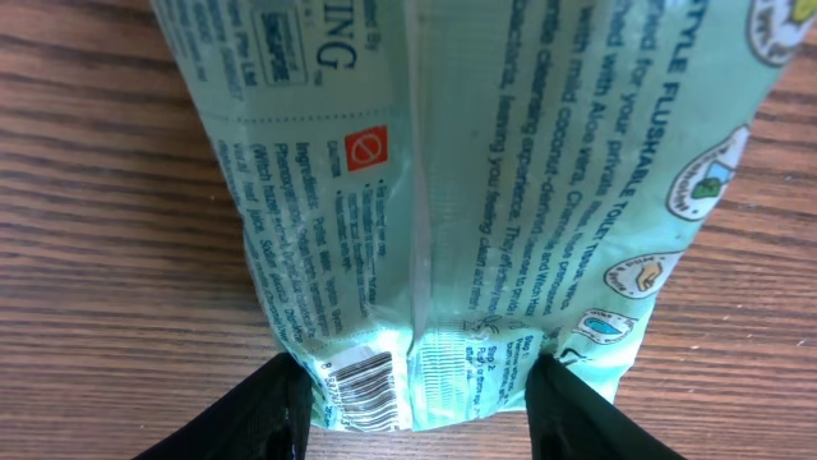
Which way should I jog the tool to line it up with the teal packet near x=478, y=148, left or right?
right
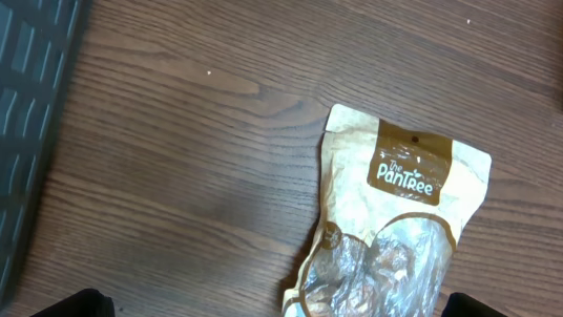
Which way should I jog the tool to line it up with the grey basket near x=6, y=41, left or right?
left
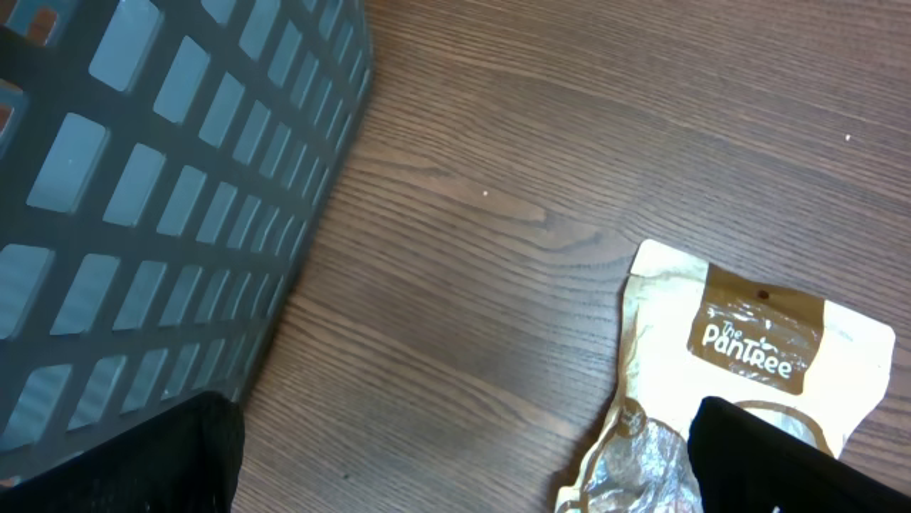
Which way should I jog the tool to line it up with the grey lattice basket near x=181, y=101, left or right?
left
